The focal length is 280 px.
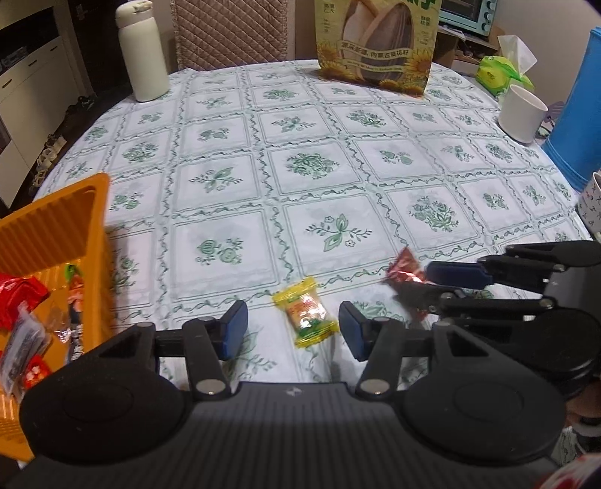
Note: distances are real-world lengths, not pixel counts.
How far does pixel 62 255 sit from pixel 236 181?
19.5 centimetres

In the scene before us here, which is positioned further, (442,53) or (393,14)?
(442,53)

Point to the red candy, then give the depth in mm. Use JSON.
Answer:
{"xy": [404, 269], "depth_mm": 196}

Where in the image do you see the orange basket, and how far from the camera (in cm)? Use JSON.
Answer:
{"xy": [56, 225], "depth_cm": 18.4}

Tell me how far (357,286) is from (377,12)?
384mm

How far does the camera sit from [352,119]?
1.128 ft

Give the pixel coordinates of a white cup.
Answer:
(522, 112)

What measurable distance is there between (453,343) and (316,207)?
185 mm

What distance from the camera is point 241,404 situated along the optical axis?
0.054 m

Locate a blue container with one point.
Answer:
(579, 112)

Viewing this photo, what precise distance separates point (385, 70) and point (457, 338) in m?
0.439

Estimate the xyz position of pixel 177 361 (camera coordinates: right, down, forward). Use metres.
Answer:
(-0.080, 0.086, 0.169)

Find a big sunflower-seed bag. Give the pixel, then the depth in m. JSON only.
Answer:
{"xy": [375, 41], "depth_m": 0.339}

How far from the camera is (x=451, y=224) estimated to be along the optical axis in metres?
0.242

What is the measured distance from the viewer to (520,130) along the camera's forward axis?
1.100 ft

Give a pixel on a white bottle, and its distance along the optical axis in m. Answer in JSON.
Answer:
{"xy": [142, 52], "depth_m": 0.328}

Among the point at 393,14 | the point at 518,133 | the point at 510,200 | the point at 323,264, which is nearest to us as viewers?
the point at 323,264

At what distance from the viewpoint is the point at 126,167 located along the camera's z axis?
11.44 inches

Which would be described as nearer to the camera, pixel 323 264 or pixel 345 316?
pixel 345 316

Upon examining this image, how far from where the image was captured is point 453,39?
0.806 m

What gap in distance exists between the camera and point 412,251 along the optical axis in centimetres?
22.3

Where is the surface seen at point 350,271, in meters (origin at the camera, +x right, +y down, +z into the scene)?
(0.044, 0.026, 0.213)

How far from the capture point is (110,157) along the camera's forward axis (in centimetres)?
30.5
